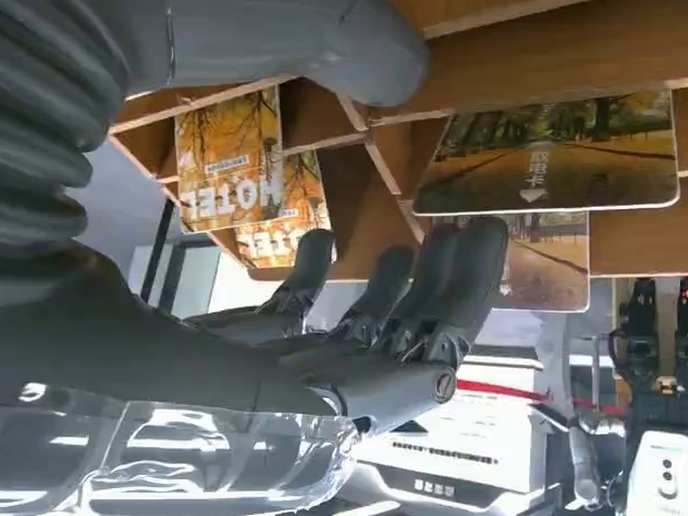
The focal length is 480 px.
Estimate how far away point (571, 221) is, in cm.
15.0
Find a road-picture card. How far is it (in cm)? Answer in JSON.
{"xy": [578, 155], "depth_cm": 10.3}
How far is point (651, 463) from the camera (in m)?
1.63
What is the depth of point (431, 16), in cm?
11.3
